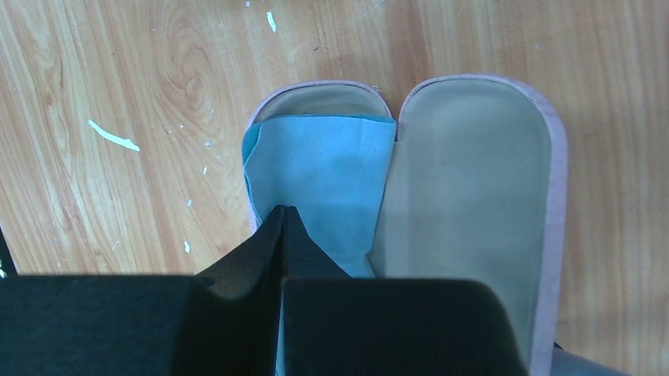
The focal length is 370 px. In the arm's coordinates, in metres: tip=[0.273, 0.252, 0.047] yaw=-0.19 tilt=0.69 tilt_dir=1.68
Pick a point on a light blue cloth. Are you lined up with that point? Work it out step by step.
Light blue cloth: at (326, 161)
Where the gripper would land, going straight down: (302, 194)
Gap right in the image ≈ 0.015 m
Gap up in the image ≈ 0.021 m
Image right, in the arm's axes = (cos(yaw), sin(yaw)) = (cos(-0.19), sin(-0.19)) = (0.982, -0.189)
Image up, in the arm's axes = (-sin(yaw), cos(yaw)) = (0.189, 0.982)
Move = gap right * image right + gap up * image up = 0.015 * (0.982, -0.189) + 0.021 * (0.189, 0.982) = (0.019, 0.018) m
Goal = tip + move = (0.273, 0.252) + (0.019, 0.018) = (0.292, 0.270) m
Distance to move = sqrt(0.019^2 + 0.018^2) = 0.026 m
Lined up (within 0.02 m)? 0.026 >= 0.02, so no
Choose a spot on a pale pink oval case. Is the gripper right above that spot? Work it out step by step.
Pale pink oval case: at (473, 187)
Where the gripper would land, going straight down: (302, 194)
Gap right in the image ≈ 0.073 m
Gap up in the image ≈ 0.012 m
Image right, in the arm's axes = (cos(yaw), sin(yaw)) = (cos(-0.19), sin(-0.19)) = (0.982, -0.189)
Image up, in the arm's axes = (-sin(yaw), cos(yaw)) = (0.189, 0.982)
Move = gap right * image right + gap up * image up = 0.073 * (0.982, -0.189) + 0.012 * (0.189, 0.982) = (0.074, -0.002) m
Goal = tip + move = (0.273, 0.252) + (0.074, -0.002) = (0.347, 0.250) m
Distance to move = sqrt(0.074^2 + (-0.002)^2) = 0.074 m
Lined up (within 0.02 m)? 0.074 >= 0.02, so no
